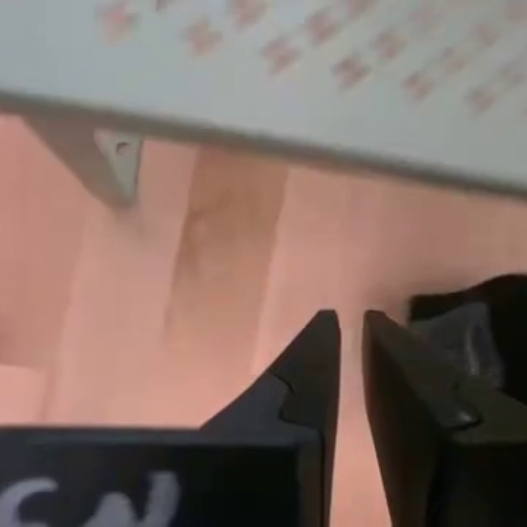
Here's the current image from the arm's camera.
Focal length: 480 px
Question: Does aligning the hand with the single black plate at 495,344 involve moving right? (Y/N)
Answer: Y.

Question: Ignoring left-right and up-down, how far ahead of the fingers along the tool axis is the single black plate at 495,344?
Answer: 146 millimetres.

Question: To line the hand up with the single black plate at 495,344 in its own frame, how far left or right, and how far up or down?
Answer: Right: 100 millimetres, down: 86 millimetres.

